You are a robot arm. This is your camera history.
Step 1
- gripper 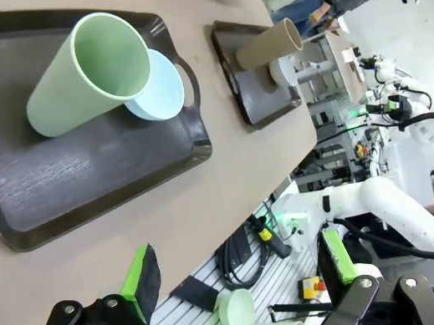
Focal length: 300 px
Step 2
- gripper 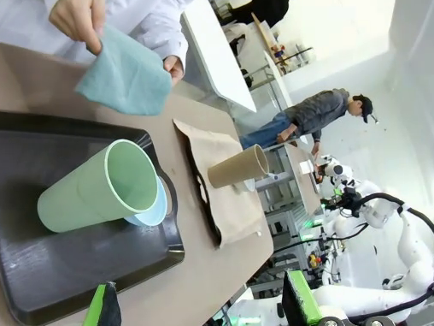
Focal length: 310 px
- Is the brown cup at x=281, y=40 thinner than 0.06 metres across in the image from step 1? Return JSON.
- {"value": false}
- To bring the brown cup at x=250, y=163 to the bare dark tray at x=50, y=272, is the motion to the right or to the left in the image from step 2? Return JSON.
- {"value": "left"}
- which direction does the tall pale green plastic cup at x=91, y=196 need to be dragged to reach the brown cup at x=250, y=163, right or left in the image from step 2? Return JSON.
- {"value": "right"}
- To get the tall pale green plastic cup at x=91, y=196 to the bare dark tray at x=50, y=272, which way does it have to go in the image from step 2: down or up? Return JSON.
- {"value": "down"}
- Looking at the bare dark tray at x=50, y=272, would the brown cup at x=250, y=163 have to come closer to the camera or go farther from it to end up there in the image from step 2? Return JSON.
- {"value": "closer"}
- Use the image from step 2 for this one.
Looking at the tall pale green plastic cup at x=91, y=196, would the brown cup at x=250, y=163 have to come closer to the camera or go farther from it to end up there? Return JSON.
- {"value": "closer"}
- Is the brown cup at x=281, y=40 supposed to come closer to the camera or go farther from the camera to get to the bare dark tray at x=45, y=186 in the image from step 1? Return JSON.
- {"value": "closer"}
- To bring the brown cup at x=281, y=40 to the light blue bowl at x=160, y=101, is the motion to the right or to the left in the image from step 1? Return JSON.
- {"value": "left"}
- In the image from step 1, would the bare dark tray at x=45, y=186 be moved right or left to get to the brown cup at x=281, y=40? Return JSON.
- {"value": "right"}
